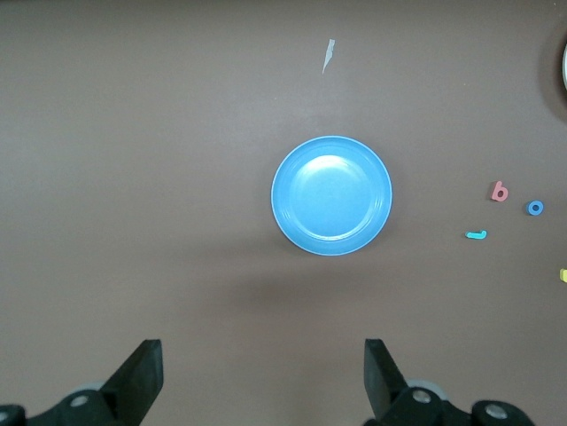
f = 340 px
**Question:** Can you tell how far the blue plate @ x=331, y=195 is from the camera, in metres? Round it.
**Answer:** 0.58 metres, roughly.

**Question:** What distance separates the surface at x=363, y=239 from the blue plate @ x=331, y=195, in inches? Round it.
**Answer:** Roughly 4 inches.

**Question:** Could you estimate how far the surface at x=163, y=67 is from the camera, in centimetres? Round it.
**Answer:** Depth: 56 centimetres.

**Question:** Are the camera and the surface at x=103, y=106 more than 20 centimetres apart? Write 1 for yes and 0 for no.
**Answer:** 1

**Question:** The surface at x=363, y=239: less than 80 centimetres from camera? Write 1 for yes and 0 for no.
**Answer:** 1

